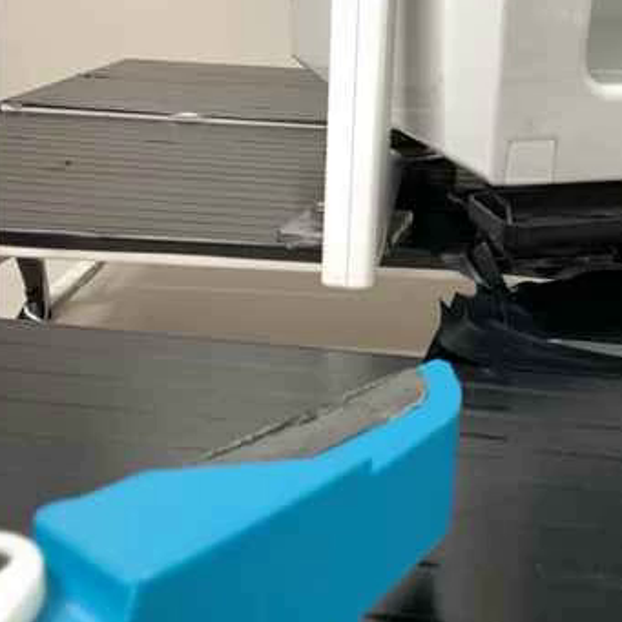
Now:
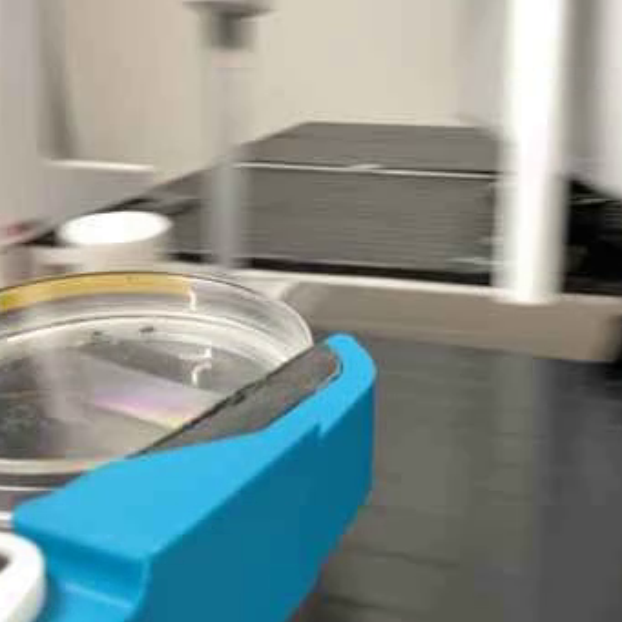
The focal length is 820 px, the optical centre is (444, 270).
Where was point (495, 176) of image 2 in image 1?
[326, 132]
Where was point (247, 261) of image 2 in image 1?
[20, 237]
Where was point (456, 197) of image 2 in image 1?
[293, 152]
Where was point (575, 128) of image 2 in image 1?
[405, 81]
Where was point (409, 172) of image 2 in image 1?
[237, 121]
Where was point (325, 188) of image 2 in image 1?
[136, 140]
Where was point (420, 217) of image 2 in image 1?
[243, 176]
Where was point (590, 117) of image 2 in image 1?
[420, 69]
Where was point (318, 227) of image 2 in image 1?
[120, 188]
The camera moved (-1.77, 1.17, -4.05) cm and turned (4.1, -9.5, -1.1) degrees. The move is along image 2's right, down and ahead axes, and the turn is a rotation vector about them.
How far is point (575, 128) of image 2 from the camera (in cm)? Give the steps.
Match in image 1: (405, 81)
Lens distortion: small
Without the rotation = (405, 81) rotated by (-4.1, 9.5, 1.1) degrees = (544, 142)
Disparity in x = 544 - 575 = -31 px
Pixels from centre = 544 - 444 = 100 px
Depth = (focal length * move right - pixels from centre * move ahead) / disparity = (820 * (-1.77) - 100 * (-4.05)) / (-31) = (-1451.4 - (-405)) / (-31) = -1046.4 / (-31) = 33.8 cm
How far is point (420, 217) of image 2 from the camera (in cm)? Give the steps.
Match in image 1: (243, 176)
Lens distortion: small
Without the rotation = (243, 176) rotated by (-4.1, 9.5, 1.1) degrees = (385, 234)
Disparity in x = 385 - 420 = -35 px
Pixels from centre = 385 - 444 = -59 px
Depth = (focal length * move right - pixels from centre * move ahead) / disparity = (820 * (-1.77) - (-59) * (-4.05)) / (-35) = (-1451.4 - 238.95) / (-35) = -1690.35 / (-35) = 48.3 cm
